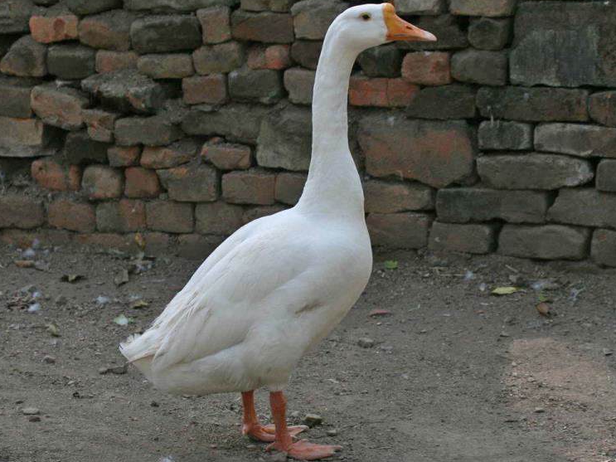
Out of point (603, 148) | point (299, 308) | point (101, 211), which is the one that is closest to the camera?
point (299, 308)

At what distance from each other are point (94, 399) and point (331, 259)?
159 centimetres

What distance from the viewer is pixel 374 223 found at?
6.69 m

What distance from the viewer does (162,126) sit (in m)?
6.87

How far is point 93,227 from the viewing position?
23.7ft

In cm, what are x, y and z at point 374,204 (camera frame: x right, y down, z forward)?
(43, -17, 665)

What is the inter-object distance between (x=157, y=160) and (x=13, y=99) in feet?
3.77

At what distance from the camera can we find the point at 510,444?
460 centimetres

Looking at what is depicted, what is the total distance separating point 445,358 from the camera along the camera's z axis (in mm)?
5617

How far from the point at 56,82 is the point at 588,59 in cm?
353

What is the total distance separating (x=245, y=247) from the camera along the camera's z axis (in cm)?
440

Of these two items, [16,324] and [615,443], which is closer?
[615,443]

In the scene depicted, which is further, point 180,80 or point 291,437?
point 180,80

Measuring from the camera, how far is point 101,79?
6.94 m

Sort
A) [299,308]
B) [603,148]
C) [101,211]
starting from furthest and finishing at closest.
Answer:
[101,211] → [603,148] → [299,308]

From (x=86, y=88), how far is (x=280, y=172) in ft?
4.74

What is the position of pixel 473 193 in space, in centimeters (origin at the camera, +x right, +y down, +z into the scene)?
(103, -23, 642)

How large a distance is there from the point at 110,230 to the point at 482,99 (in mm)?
2720

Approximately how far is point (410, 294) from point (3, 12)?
3400mm

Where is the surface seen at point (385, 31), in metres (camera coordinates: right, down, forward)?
(0.33, -0.85, 4.42)

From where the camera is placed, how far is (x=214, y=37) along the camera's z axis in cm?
667

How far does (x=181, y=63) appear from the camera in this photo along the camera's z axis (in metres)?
6.76

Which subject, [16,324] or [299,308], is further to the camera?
[16,324]
